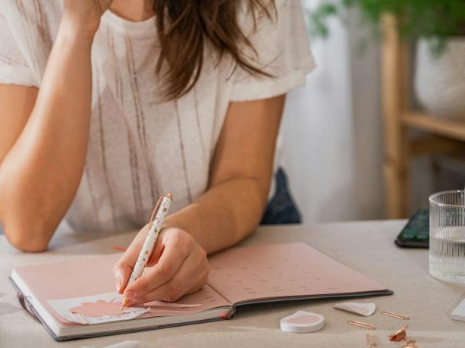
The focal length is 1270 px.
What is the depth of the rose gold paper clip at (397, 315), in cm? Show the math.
Edges: (381, 312), (409, 318)
True span across the line of sight ≈ 2.9 cm
Span in pixels = √((409 − 381)² + (318 − 312)²) = 29 px
Depth = focal length × true span / span in pixels = 1270 × 2.9 / 29 = 127.0 cm
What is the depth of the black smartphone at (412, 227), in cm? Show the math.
Edges: (418, 208), (418, 248)
True span across the line of sight ≈ 4.7 cm
Span in pixels = 248 − 208 = 40 px
Depth = focal length × true span / span in pixels = 1270 × 4.7 / 40 = 149.2 cm
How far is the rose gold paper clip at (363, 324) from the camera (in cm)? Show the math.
Edges: (347, 321), (376, 328)
True span across the line of sight ≈ 2.9 cm
Span in pixels = √((376 − 347)² + (328 − 321)²) = 30 px
Depth = focal length × true span / span in pixels = 1270 × 2.9 / 30 = 122.8 cm
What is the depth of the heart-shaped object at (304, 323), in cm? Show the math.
Edges: (279, 321), (324, 321)
True span across the line of sight ≈ 4.4 cm
Span in pixels = 324 − 279 = 45 px
Depth = focal length × true span / span in pixels = 1270 × 4.4 / 45 = 124.2 cm
